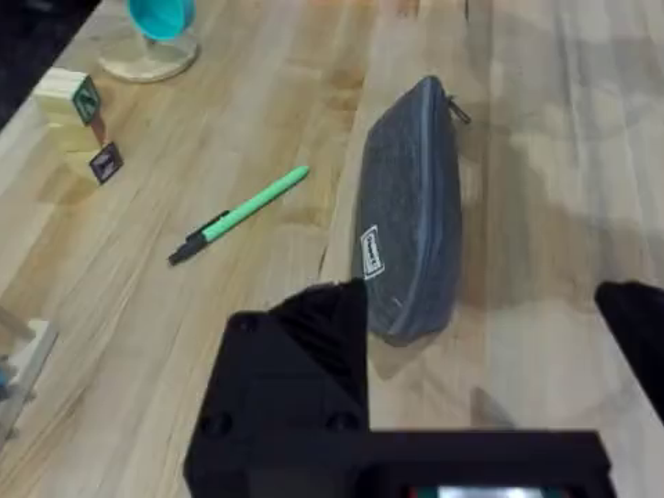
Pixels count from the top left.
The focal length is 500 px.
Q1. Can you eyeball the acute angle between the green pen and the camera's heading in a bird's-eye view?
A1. About 46°

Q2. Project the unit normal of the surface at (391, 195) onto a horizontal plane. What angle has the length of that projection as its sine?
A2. About 58°

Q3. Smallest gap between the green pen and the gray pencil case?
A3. About 5.1 cm

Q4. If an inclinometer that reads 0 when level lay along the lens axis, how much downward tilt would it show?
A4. About 57°

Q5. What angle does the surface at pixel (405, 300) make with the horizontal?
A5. About 59°

